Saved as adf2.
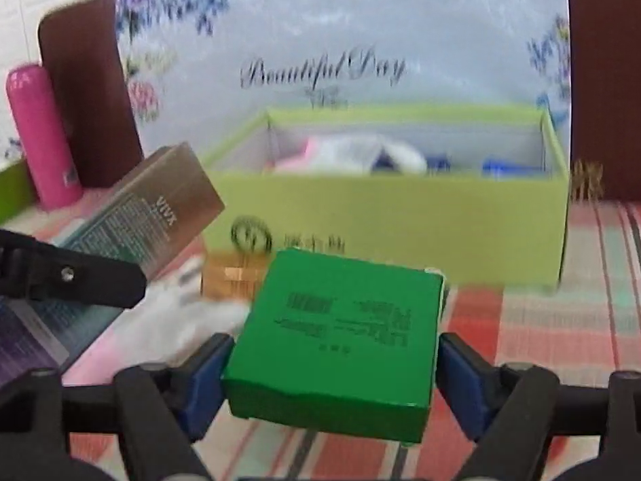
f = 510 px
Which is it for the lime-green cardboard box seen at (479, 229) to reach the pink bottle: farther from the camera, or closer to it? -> farther
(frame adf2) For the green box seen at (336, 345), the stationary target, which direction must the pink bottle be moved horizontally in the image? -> right
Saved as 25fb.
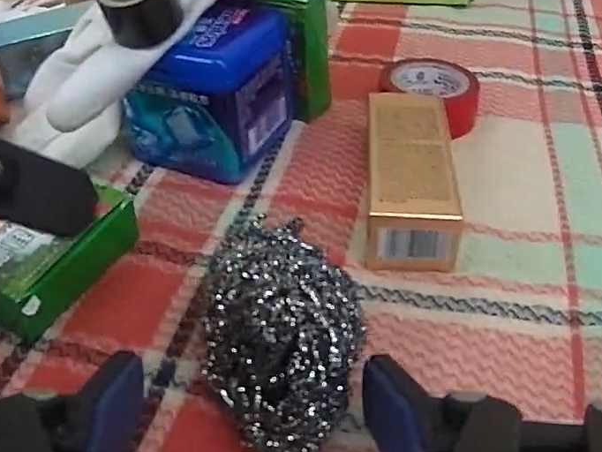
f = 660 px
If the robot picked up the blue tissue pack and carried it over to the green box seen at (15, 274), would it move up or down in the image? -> down
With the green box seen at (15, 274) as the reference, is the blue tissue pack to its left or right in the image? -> right
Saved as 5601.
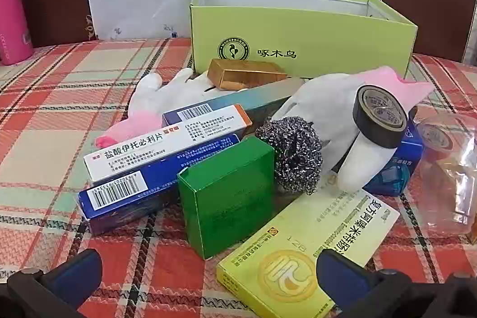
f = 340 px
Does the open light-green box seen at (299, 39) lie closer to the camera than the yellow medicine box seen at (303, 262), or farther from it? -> farther
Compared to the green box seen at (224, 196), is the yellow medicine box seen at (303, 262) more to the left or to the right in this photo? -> right
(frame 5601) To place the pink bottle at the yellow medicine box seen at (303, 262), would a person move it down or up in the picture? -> down
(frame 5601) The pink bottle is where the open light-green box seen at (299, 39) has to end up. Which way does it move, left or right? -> left
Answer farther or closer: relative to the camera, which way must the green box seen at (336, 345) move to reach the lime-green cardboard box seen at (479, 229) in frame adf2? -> farther
